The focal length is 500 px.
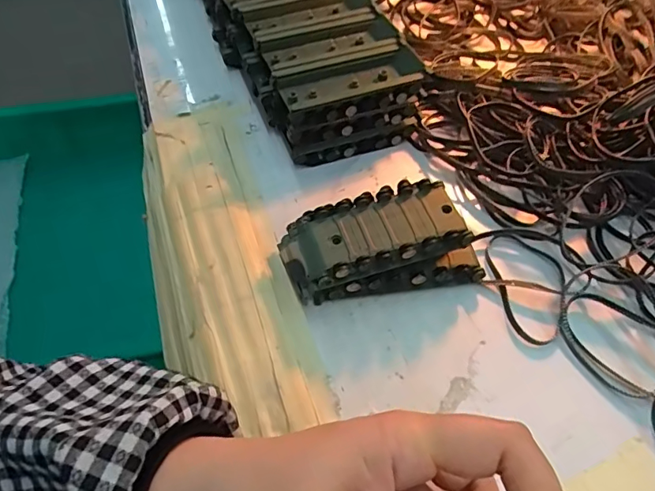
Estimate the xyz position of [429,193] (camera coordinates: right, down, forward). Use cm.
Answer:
(5.9, -3.0, 29.0)

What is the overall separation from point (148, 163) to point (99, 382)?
0.624ft

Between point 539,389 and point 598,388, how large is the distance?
3.1 centimetres

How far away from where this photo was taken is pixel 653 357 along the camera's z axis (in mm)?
274

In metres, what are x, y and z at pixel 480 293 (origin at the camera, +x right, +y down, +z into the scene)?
(0.089, 0.028, 0.292)

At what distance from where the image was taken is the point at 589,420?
252 millimetres

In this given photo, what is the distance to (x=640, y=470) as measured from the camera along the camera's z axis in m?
0.238

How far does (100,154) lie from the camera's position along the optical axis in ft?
2.249

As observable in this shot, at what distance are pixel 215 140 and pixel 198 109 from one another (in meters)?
0.040

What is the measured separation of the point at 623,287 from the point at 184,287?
257 mm

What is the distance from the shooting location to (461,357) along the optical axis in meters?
0.270

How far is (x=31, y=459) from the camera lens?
0.181m

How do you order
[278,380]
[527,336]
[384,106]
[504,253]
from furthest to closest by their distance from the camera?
[384,106], [504,253], [527,336], [278,380]

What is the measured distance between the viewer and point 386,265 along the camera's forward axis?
0.895 feet

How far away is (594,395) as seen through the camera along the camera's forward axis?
260 millimetres

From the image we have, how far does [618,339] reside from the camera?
27.9cm

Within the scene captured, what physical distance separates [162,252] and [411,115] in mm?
196

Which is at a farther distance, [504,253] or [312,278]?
[504,253]

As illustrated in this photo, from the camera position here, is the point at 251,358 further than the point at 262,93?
No

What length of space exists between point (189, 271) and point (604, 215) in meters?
0.251

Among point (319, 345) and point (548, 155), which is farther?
point (548, 155)

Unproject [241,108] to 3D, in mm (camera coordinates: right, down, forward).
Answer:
(-67, -107, 392)

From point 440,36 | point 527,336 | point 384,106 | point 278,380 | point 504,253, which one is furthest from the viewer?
point 440,36
